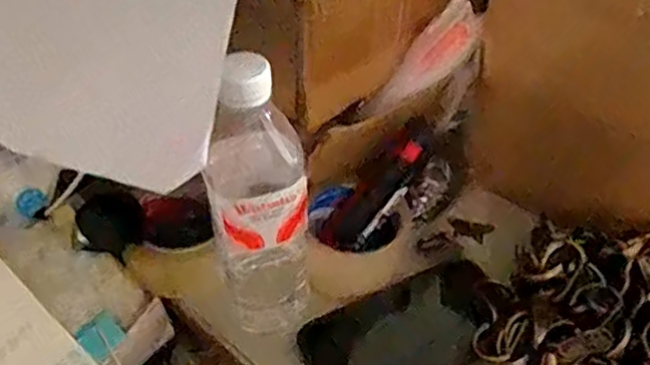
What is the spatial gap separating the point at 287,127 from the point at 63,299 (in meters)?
0.226

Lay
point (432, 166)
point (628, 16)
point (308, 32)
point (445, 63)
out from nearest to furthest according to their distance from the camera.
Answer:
point (308, 32) < point (628, 16) < point (445, 63) < point (432, 166)

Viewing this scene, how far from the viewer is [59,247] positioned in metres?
0.507

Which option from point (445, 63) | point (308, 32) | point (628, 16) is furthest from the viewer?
point (445, 63)

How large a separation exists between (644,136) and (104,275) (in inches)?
16.80

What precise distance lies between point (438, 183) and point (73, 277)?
31.1 cm

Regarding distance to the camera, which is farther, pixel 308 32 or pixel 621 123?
pixel 621 123

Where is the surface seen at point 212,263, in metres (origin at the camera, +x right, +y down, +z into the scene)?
(-0.087, 0.063, 0.498)

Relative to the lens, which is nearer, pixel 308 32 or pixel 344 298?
pixel 308 32

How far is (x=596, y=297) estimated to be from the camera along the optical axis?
46.9 centimetres

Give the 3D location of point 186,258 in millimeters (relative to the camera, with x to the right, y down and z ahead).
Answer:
(-109, 60, 503)

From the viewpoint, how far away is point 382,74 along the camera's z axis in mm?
490

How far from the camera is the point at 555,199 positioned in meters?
0.533

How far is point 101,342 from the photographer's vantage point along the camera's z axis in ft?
1.564

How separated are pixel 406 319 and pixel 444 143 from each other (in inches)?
7.16

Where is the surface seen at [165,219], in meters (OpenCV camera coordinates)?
(-0.132, 0.031, 0.530)

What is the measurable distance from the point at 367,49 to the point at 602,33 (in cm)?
17.3

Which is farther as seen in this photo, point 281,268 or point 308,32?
point 281,268

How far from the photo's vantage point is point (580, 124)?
504mm

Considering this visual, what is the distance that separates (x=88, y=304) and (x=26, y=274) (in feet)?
0.173

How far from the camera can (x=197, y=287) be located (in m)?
0.506

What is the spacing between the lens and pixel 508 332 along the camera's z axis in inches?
18.09

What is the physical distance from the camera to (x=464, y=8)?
0.473 meters
